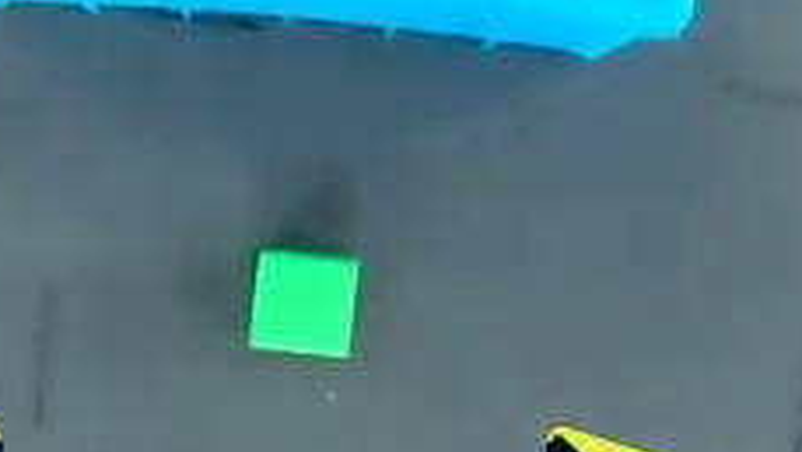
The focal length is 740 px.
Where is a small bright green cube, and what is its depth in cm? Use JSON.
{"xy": [306, 289], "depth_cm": 21.9}
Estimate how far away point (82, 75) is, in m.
0.25
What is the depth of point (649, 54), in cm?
24.8
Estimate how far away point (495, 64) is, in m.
0.25
